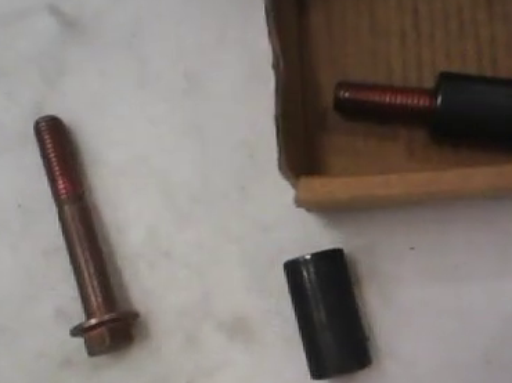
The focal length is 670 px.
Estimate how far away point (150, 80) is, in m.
0.209
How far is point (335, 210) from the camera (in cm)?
19.8
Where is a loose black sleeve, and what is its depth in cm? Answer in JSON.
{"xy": [327, 314], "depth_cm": 18.3}
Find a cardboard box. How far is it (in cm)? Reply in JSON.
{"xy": [483, 180], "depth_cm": 15.4}
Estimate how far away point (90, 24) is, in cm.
21.3
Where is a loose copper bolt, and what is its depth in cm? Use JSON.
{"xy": [80, 237], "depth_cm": 19.8}
